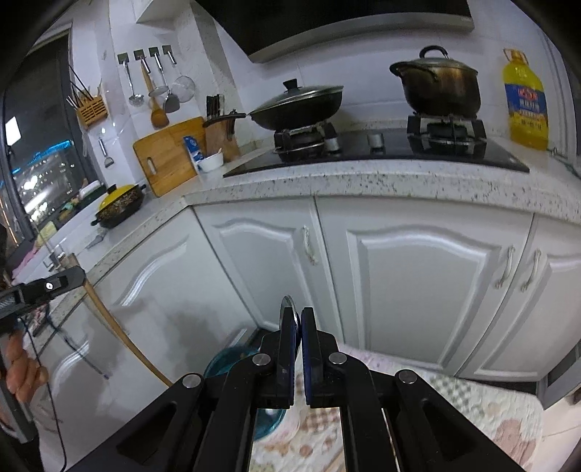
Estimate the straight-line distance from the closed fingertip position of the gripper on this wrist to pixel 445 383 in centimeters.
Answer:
31.6

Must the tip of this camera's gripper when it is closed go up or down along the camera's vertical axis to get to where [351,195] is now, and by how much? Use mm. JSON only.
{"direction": "up", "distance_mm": 152}

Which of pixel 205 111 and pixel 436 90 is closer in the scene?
pixel 436 90

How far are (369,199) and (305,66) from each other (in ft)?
2.510

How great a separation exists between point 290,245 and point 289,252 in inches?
0.91

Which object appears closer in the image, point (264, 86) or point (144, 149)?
point (144, 149)

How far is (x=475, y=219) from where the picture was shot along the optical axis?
28.5 centimetres

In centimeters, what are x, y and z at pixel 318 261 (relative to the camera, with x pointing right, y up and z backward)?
(6.3, -1.0, -55.2)

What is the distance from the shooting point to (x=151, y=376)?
1.908 ft

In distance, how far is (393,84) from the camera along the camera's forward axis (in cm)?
58.6

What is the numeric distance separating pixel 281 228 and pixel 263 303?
422 mm

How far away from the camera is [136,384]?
0.525 metres

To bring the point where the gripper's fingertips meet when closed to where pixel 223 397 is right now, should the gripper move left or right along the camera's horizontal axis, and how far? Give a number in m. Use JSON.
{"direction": "left", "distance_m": 0.023}

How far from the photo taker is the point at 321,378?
0.238ft

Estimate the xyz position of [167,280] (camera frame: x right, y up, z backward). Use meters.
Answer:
(-0.403, -0.074, -0.641)

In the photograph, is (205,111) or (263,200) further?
(205,111)

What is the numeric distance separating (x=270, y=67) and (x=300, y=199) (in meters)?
0.803

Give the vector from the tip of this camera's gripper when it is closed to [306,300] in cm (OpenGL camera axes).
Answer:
(4.1, -9.9, -56.5)

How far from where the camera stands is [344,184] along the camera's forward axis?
362 millimetres

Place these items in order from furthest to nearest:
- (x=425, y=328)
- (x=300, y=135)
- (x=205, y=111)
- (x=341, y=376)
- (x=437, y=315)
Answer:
(x=205, y=111), (x=300, y=135), (x=425, y=328), (x=437, y=315), (x=341, y=376)

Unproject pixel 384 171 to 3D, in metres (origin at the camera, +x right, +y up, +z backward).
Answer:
(0.145, 0.135, -0.314)

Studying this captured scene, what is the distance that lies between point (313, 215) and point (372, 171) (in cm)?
17.2

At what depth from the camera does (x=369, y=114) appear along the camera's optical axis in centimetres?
71.8

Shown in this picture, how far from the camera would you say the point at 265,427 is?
0.644ft

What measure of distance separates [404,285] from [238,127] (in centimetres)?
99.9

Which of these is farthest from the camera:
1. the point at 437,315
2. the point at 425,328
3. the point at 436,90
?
the point at 425,328

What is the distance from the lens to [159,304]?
61.7cm
